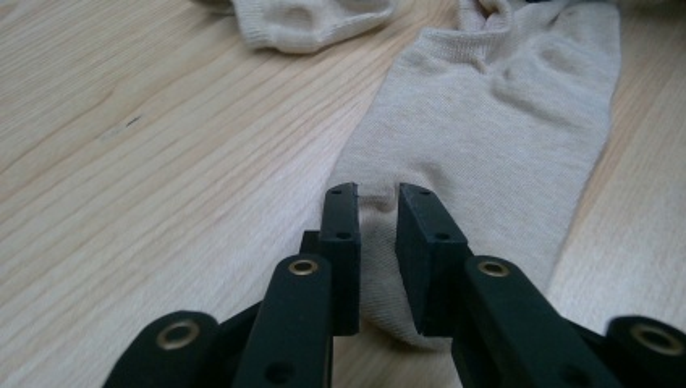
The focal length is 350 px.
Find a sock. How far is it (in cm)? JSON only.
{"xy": [484, 126], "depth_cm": 12.0}
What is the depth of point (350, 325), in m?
0.075
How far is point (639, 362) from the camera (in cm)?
5.2
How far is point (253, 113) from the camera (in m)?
0.142
